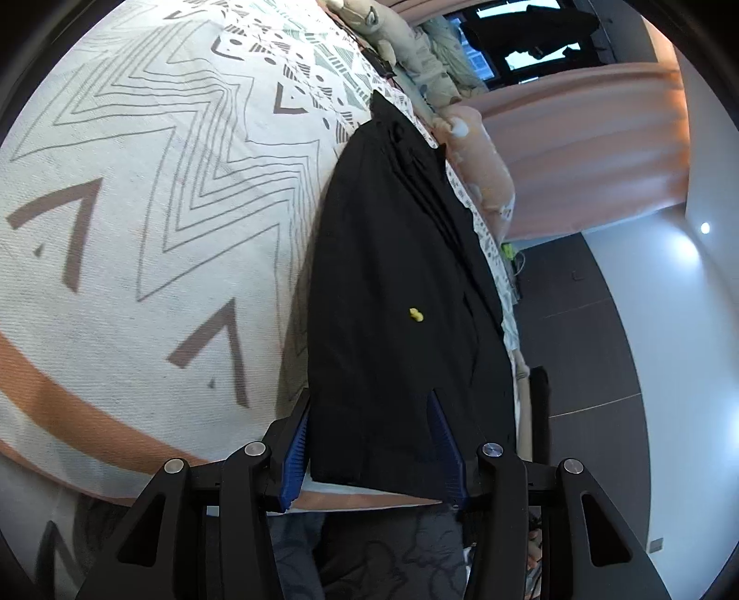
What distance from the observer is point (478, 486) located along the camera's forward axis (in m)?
0.063

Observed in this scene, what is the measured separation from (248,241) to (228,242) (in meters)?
0.013

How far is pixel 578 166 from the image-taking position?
4.276 ft

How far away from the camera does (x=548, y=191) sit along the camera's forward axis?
59.83 inches

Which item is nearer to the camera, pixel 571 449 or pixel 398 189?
pixel 398 189

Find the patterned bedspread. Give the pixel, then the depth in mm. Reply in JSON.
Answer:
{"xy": [138, 221], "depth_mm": 76}

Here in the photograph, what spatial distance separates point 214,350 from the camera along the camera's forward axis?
10.0 centimetres

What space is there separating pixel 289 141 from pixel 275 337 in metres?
0.146

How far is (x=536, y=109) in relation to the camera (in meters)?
1.097

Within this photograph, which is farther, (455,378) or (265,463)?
(455,378)

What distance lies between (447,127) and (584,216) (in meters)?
1.392

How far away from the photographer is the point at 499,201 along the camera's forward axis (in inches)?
44.51

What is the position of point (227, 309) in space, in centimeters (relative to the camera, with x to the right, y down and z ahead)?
(-6.1, -0.4, 11.0)

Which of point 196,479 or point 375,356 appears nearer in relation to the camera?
point 196,479

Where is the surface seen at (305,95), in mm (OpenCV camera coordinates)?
(-64, -217, 206)

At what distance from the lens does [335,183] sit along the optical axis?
0.197m

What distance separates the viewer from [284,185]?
0.158m

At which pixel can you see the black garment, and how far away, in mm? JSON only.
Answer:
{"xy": [397, 286], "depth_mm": 225}

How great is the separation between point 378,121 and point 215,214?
0.341 m
